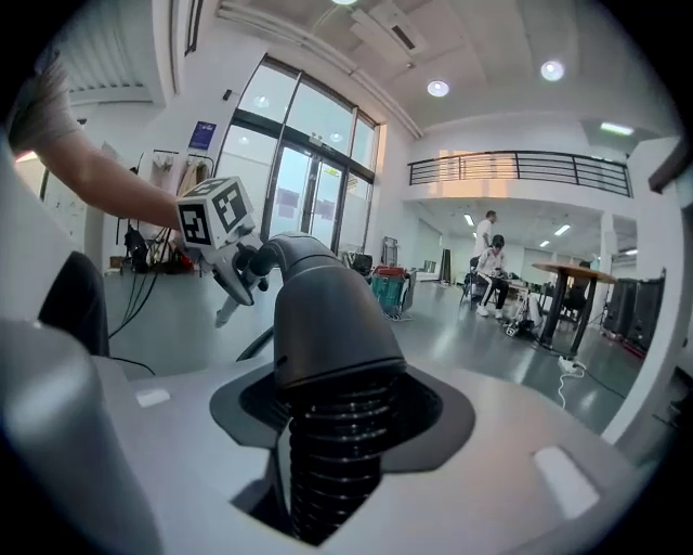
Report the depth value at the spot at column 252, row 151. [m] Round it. ~2.3 meters
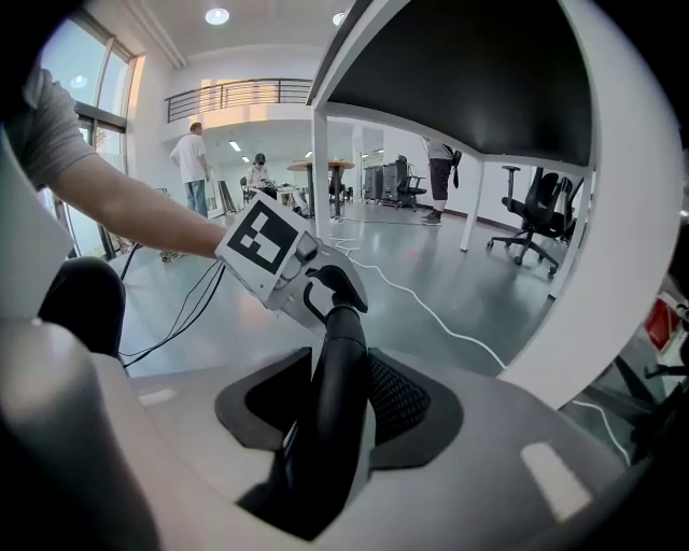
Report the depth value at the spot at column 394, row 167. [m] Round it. ~3.3 meters
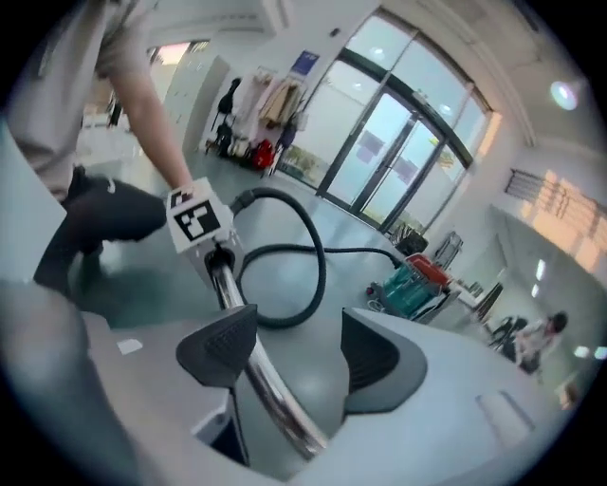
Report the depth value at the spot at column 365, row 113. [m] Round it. ~2.0 meters
